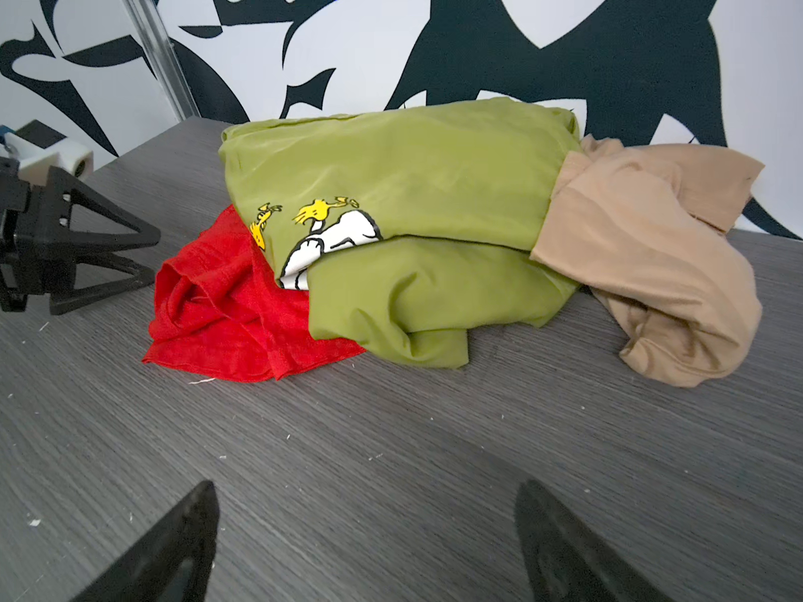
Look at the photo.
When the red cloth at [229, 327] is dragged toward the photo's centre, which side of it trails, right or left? Left
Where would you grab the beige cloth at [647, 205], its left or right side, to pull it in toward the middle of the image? Left
